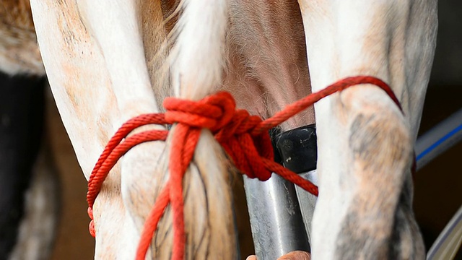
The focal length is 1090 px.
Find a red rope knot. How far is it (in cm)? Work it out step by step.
Position in the image: (226, 129)
Edge pixels: (167, 97), (271, 172)
Size in pixels = √((271 - 167)² + (172 - 97)²) = 128 px
Real size ≈ 15.0 cm
Distance from the camera = focal length · real size / size in pixels = 1090 · 15.0 / 128 = 127.7 cm
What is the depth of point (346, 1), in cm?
130.0
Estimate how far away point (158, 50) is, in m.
1.445
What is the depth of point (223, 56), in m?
1.272
